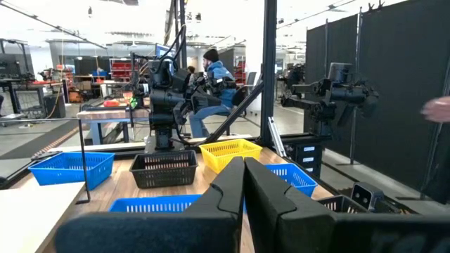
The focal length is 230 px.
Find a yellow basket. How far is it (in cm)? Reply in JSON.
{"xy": [213, 157], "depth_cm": 61.2}
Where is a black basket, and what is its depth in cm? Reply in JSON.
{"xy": [162, 169], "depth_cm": 53.5}
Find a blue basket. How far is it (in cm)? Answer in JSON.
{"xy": [71, 173], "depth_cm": 50.5}
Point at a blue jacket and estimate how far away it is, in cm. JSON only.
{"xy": [227, 93], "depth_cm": 66.1}
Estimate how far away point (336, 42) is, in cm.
243.2
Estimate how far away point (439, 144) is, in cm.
162.0
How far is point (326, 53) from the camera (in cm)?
257.8
